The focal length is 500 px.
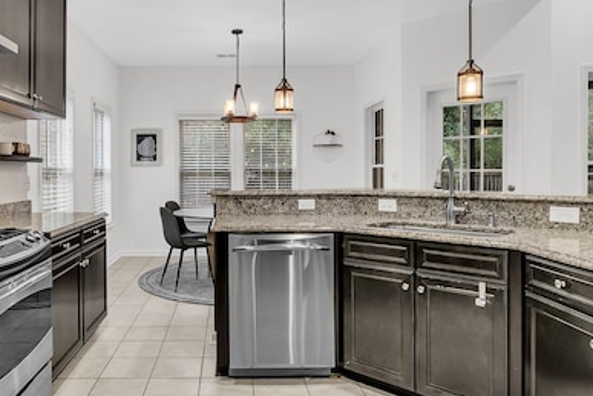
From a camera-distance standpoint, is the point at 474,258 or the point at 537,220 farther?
the point at 537,220

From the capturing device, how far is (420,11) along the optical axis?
513cm

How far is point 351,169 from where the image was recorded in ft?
24.8

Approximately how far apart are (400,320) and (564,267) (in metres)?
0.86

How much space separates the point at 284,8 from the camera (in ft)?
15.4

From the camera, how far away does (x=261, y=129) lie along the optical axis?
7.53 metres

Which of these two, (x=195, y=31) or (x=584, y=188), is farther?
(x=195, y=31)

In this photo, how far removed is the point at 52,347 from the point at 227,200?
1517 millimetres

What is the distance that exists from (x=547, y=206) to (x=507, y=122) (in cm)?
226

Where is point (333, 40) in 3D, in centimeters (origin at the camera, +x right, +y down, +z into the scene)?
(41, -189, 619)

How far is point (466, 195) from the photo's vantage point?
3.22 m

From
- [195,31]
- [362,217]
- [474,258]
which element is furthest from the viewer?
[195,31]

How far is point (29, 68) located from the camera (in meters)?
2.90

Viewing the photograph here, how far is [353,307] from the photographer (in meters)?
2.92

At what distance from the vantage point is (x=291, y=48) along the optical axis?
648cm

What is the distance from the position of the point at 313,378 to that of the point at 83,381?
1.37 metres

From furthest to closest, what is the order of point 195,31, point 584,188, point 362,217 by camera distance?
point 195,31 > point 584,188 > point 362,217

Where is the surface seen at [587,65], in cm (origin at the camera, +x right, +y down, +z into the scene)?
(230, -106, 445)

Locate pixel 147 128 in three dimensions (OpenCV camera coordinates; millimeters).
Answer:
(-2214, -1037, 7201)

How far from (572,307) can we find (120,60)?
622 cm

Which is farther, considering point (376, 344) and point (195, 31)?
point (195, 31)

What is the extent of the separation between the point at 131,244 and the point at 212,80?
2727 millimetres

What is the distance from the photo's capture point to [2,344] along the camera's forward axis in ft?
6.04
